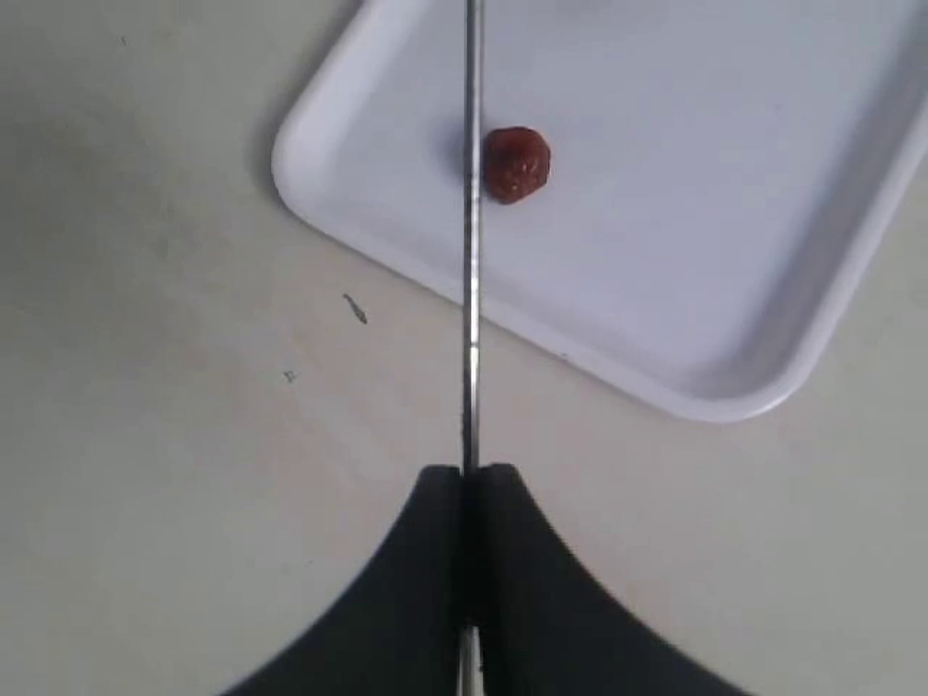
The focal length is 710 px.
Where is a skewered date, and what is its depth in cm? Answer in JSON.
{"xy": [516, 152], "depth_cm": 23.2}
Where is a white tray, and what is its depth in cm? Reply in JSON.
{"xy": [740, 141], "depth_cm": 23.6}
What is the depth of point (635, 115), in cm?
24.5
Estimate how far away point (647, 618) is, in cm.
20.2
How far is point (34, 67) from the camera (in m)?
0.304
